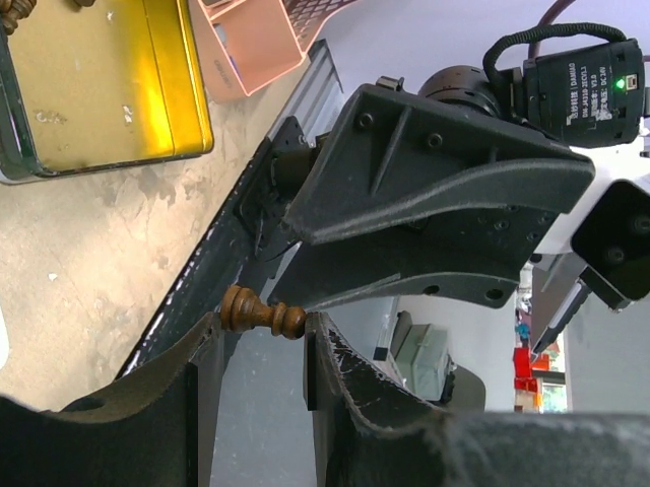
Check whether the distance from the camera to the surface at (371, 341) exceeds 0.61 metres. Yes.
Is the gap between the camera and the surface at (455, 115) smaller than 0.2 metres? Yes.
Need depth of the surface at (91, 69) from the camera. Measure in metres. 0.333
